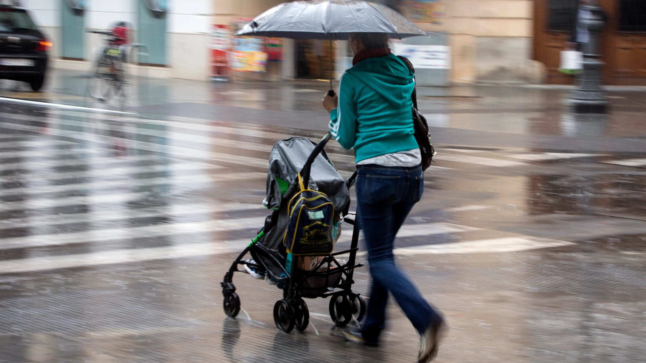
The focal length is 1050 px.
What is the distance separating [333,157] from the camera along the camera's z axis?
13220mm

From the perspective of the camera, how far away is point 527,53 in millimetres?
24561

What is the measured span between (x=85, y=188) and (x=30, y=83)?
11.7 metres

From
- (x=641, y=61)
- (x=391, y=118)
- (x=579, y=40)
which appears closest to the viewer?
(x=391, y=118)

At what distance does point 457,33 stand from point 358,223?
64.3ft

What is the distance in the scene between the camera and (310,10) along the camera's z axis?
544cm

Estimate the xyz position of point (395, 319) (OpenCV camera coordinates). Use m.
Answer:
(0.42, 0.79, 6.02)

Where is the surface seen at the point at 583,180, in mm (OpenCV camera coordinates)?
(2844, -12, 11443)

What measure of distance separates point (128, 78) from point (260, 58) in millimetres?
3275

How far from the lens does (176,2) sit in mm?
26350

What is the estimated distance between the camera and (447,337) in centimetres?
559

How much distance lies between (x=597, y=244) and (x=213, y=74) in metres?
18.2

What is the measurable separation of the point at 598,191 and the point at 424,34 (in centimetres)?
572

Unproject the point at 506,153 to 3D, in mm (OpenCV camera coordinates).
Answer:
(2383, -367, 13603)

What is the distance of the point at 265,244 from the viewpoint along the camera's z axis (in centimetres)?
583

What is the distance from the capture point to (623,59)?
2486cm

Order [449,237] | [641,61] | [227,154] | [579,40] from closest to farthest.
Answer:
[449,237] < [227,154] < [579,40] < [641,61]

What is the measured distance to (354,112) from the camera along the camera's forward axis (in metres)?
5.14

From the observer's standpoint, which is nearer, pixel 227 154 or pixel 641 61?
pixel 227 154

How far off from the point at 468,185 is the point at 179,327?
19.0ft

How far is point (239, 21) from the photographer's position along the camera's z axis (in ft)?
83.4

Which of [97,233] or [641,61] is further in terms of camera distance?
[641,61]

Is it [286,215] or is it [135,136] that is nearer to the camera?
[286,215]
